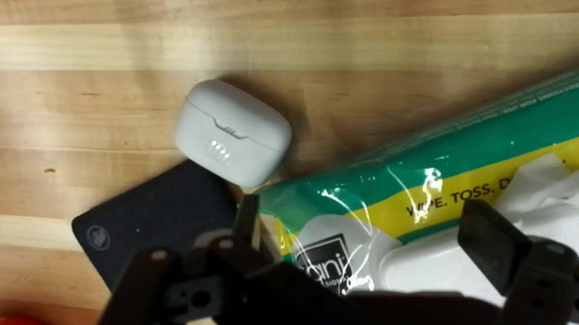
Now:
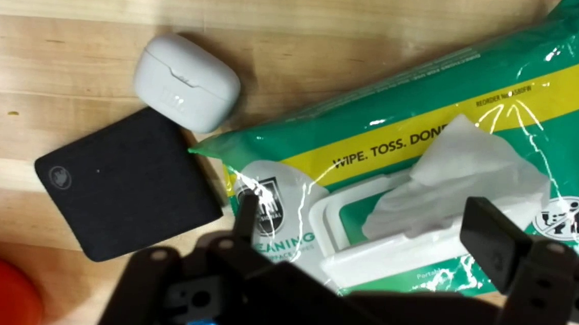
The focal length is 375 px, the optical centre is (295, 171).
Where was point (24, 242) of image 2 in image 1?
[63, 304]
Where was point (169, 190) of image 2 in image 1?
hidden
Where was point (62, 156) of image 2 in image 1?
[100, 214]
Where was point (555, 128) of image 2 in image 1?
out of view
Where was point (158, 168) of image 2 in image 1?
[202, 225]
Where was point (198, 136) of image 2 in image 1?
[246, 190]
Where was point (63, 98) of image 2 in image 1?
[100, 152]
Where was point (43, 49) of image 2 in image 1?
[79, 103]
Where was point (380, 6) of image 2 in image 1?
[451, 33]
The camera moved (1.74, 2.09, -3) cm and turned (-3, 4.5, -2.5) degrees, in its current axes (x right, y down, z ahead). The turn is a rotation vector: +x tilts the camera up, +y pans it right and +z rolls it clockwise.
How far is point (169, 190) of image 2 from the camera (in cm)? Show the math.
Match in image 1: hidden, so can't triangulate
Depth ≈ 26.5 cm
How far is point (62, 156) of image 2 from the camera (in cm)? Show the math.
Match in image 1: (100, 214)
Lens distortion: small
Corrected for the turn = (100, 214) rotated by (3, -4.5, 2.5) degrees = (60, 186)
Parallax in y = 186 - 156 = 30 px
Pixels from centre = 186 - 171 = 15 px
Depth = (focal length · move down - pixels from centre · move ahead) / parallax = (375 · 2.09 - 15 · (-3)) / 30 = (783.75 - (-45)) / 30 = 828.75 / 30 = 27.6 cm
